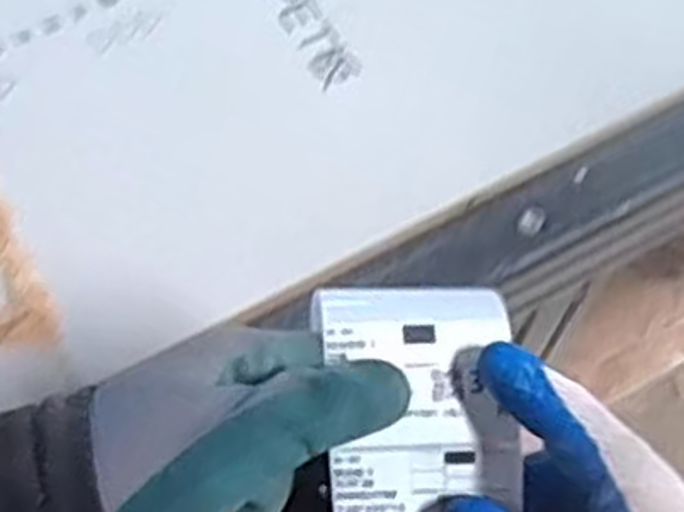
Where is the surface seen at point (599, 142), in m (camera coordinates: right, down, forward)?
(0.142, -0.063, 0.619)

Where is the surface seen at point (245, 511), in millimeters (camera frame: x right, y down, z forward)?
(-34, 89, 379)

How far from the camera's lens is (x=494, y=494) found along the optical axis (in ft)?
1.17

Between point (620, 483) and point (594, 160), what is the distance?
1.054 ft

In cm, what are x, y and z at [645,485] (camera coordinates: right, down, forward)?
(8.6, 6.6, 31.8)

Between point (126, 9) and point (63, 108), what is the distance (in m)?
0.07

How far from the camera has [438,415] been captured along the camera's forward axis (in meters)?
0.35

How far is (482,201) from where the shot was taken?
608 mm

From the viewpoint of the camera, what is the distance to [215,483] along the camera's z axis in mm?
324

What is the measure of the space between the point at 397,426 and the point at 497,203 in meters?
0.27

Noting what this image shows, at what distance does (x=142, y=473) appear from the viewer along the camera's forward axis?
1.057ft

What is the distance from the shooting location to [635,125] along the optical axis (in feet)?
2.03

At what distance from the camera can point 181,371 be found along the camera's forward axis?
0.34 m

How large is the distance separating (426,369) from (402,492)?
4.1 centimetres

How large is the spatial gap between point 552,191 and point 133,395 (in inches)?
12.92

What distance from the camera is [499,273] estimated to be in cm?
57.5

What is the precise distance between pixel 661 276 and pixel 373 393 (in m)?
1.31

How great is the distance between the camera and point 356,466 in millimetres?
357
